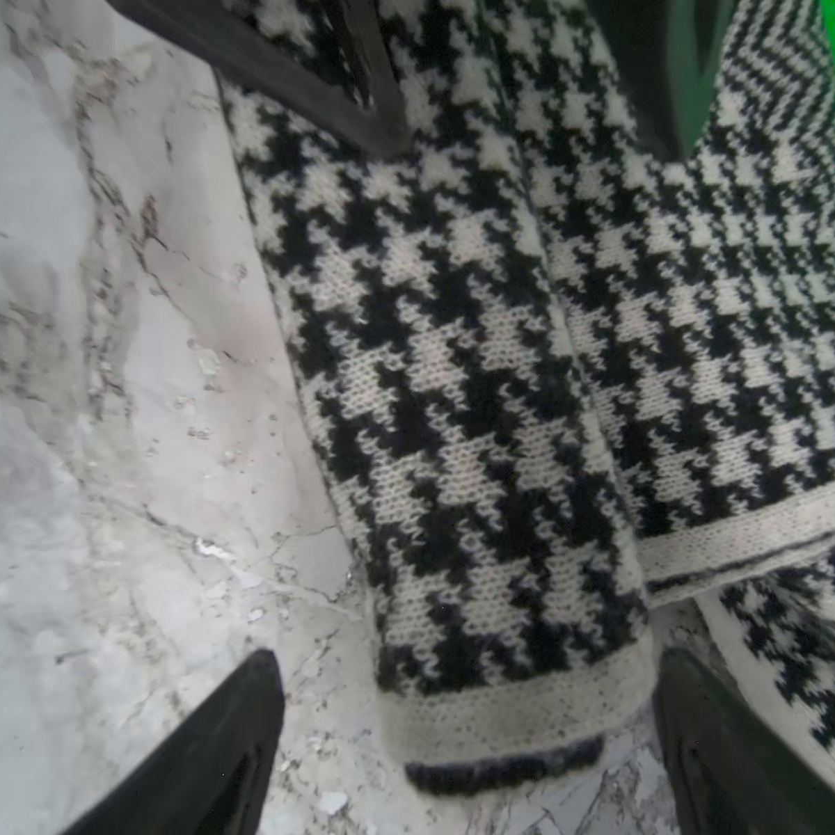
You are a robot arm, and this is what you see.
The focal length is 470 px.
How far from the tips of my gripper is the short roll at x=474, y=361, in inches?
Around 3 in, I'd say.
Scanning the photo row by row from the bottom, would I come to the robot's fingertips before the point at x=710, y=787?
No.
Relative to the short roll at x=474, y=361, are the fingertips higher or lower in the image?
In the image, the fingertips appear lower than the short roll at x=474, y=361.
